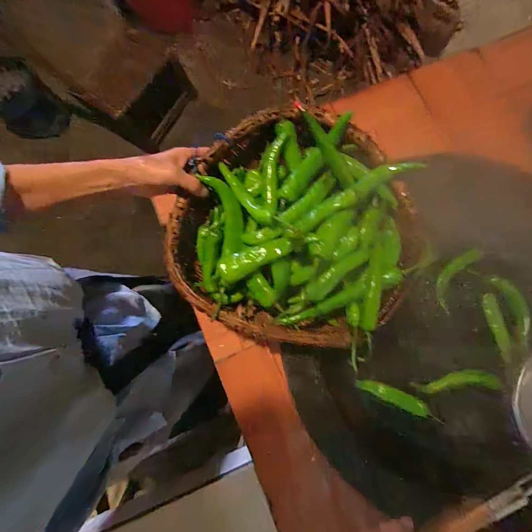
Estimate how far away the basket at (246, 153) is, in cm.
46.3
